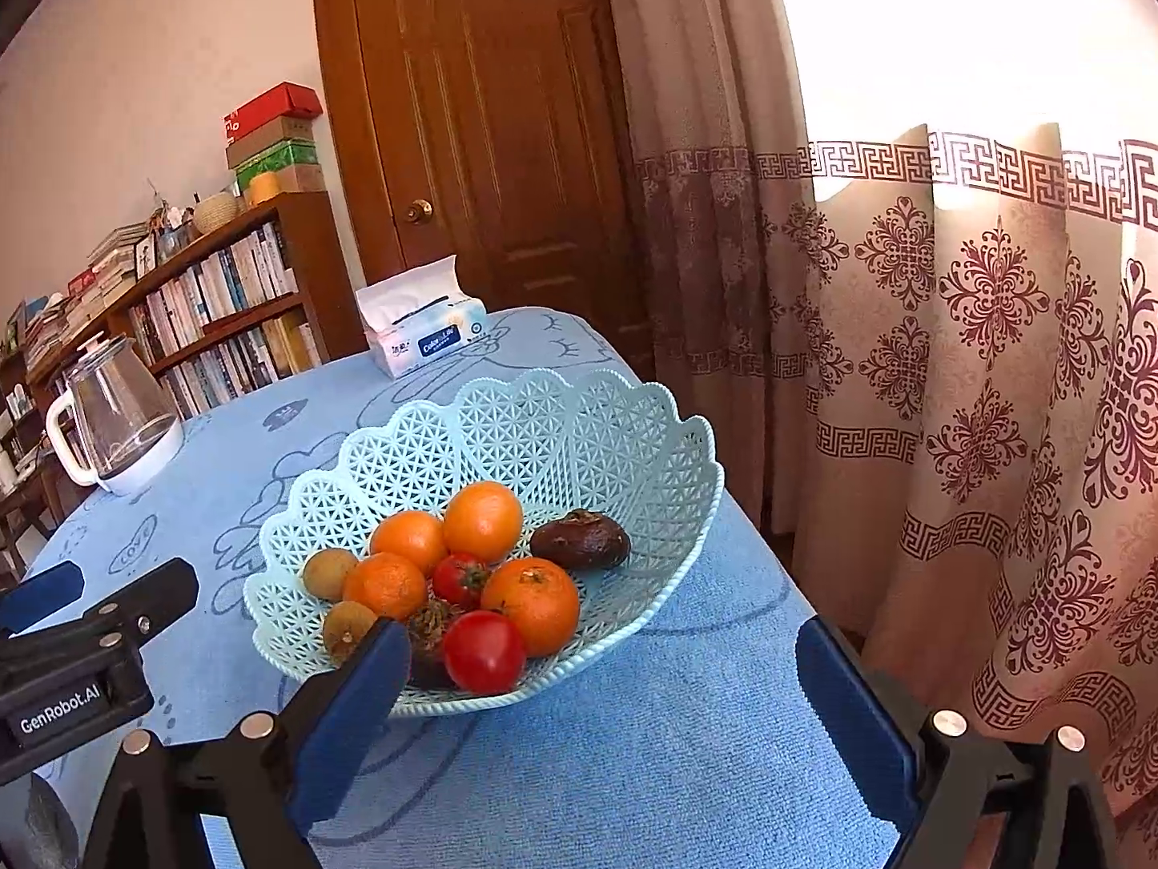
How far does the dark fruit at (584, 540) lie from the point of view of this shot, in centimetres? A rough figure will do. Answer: Around 19cm.
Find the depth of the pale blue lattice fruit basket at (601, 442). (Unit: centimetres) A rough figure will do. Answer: Around 27cm.
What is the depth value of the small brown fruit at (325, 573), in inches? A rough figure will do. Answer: Around 8in.
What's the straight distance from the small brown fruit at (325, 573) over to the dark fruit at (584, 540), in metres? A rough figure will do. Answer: Around 0.12m.
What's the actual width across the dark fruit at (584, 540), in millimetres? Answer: Around 25mm.
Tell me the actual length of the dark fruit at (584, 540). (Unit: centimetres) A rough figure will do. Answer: Around 4cm.
